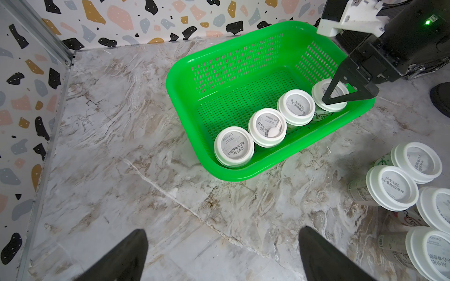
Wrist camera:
The distance from the camera to the yogurt cup at x=386, y=188 is 27 cm.
The separation between the fingertips and the green basket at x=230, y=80 measures 37 cm.
With respect to the gripper tips, the lateral displacement of the yogurt cup at x=386, y=188 is 28 cm right.
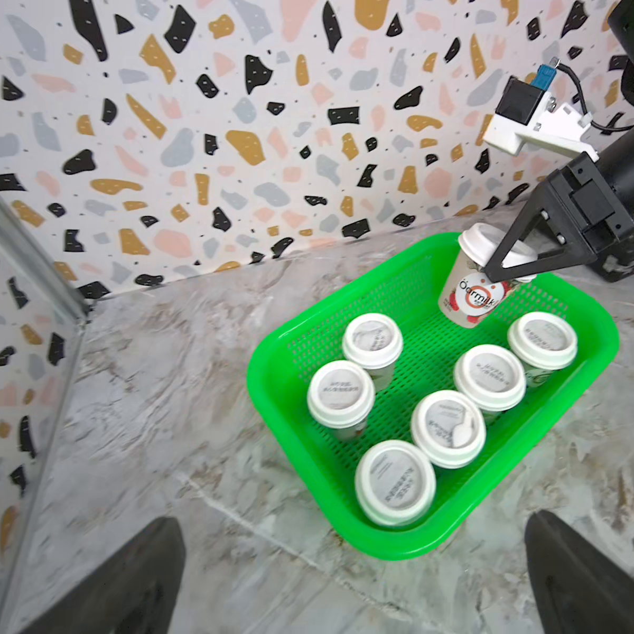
The distance from the camera to the yogurt cup at x=339, y=394 is 38 cm.
The separation between the fingertips and the green basket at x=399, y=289 measures 42 cm.
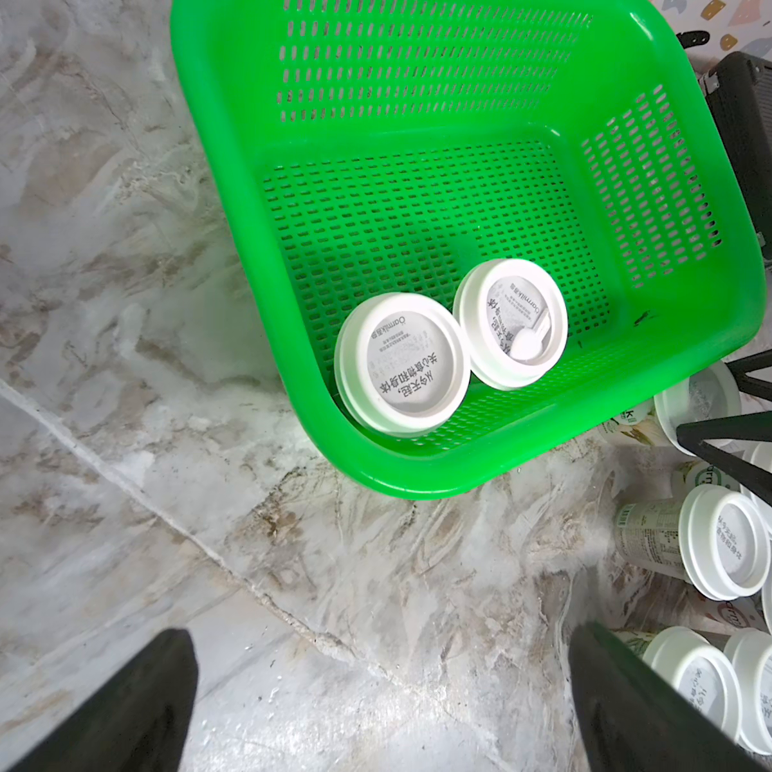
The distance from the camera to the green basket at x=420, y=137 is 34 cm.
